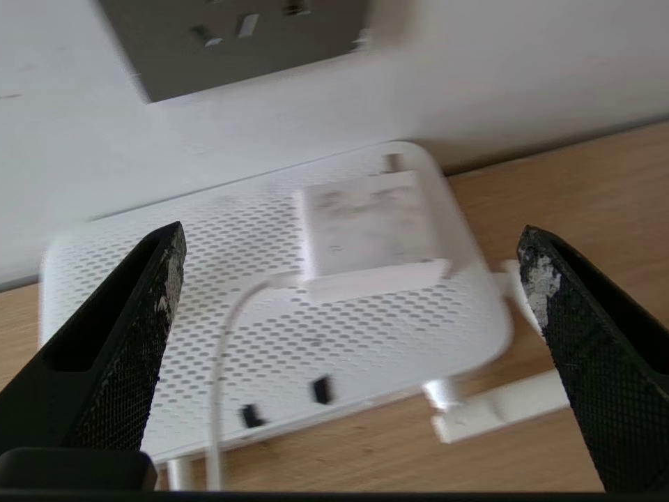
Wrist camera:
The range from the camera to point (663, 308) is 25.8 centimeters.
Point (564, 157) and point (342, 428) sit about 23.5 centimeters from each other.
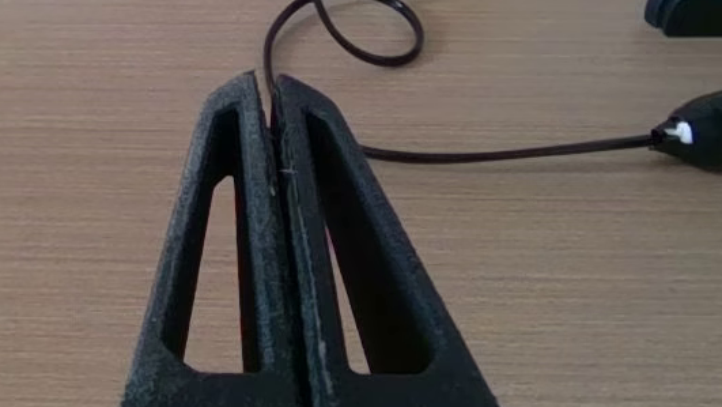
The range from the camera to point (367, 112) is 42.0 centimeters.
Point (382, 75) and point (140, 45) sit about 12.3 centimeters from each other.
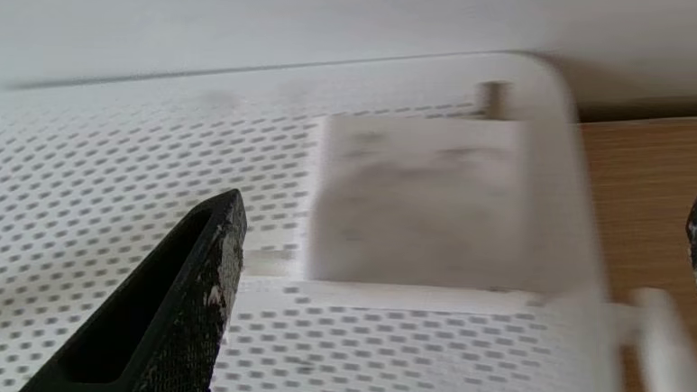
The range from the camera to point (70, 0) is 22.1 centimeters.
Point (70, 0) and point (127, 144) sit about 5.3 centimeters from each other.
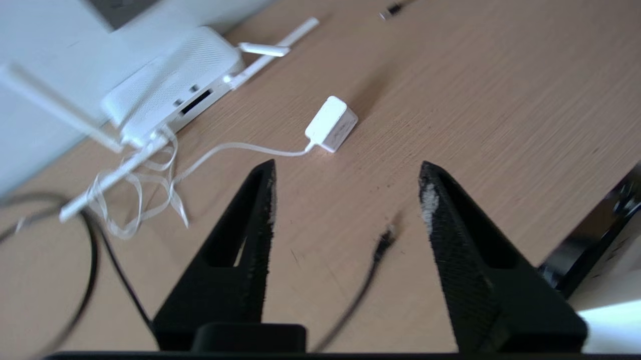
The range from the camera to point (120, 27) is 46.2 centimeters.
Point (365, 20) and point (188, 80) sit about 29.4 centimeters from each other.
